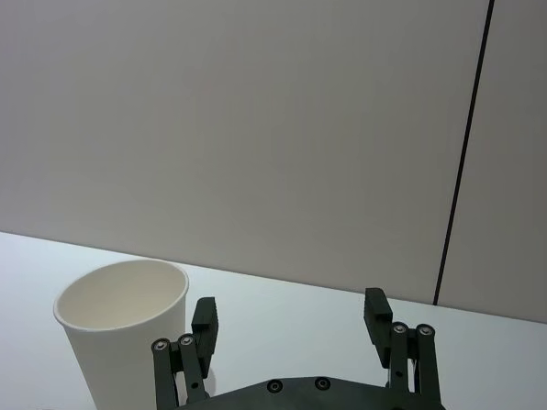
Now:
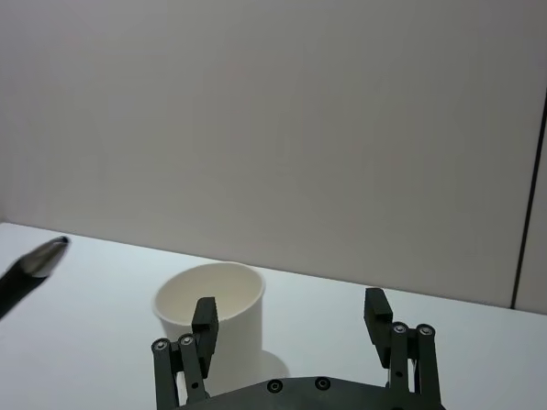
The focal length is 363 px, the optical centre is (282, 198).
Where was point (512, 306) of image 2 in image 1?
[435, 303]
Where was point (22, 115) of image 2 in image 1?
out of view
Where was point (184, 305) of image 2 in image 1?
[96, 308]
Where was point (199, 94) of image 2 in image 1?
[125, 74]
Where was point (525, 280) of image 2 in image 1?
[448, 274]
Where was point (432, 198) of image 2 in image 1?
[366, 194]
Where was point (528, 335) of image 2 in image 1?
[449, 327]
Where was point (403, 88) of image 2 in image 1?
[340, 82]
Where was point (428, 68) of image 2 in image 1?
[364, 63]
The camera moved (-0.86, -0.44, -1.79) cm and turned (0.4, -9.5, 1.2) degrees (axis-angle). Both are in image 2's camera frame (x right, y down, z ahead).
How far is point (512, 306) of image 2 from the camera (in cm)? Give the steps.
Match in image 1: (435, 303)
Lens distortion: small
Corrected for the turn = (435, 303) rotated by (-0.4, 9.5, -1.2) degrees = (515, 311)
Parallax in y = 311 - 306 = 5 px, too small to triangulate
Estimated depth: about 41.5 cm
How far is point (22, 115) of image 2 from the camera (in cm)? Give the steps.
Match in image 1: out of view, so can't triangulate
Estimated depth: about 62.2 cm
